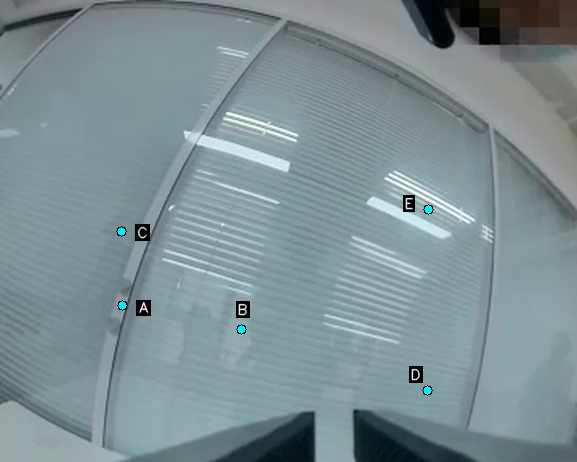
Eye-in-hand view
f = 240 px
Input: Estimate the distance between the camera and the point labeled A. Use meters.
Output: It's about 0.514 m away.
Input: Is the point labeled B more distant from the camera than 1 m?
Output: No.
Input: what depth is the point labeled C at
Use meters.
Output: It's 0.584 m away.
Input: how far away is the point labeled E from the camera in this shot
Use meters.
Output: I'd estimate 0.800 m.
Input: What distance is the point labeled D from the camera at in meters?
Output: 0.568 m, roughly.
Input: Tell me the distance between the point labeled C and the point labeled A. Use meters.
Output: About 0.189 m.
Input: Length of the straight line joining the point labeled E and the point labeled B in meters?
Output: 0.742 m or so.
